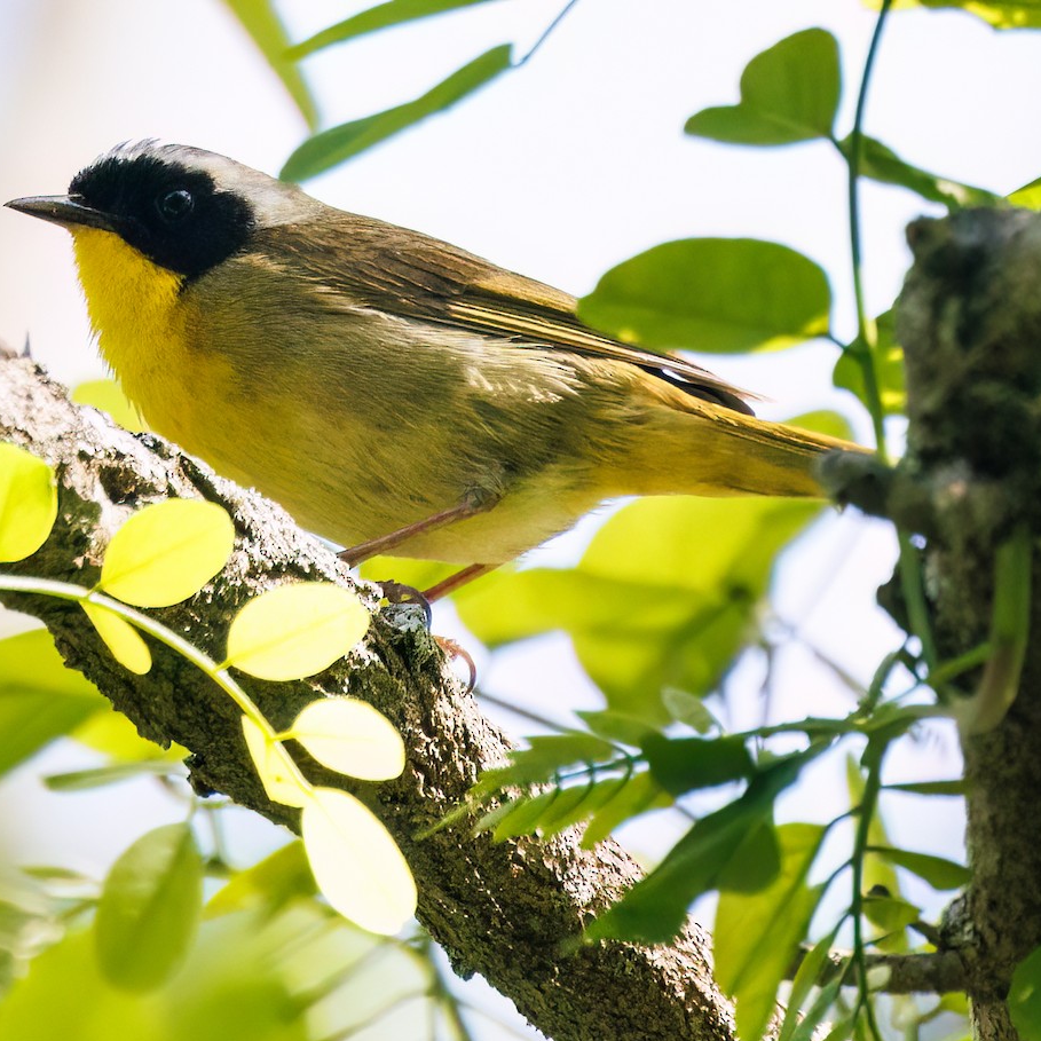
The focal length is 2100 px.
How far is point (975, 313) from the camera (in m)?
0.151
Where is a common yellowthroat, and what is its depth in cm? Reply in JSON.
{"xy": [385, 368], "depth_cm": 27.6}
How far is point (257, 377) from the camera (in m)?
0.272
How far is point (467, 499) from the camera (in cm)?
27.5
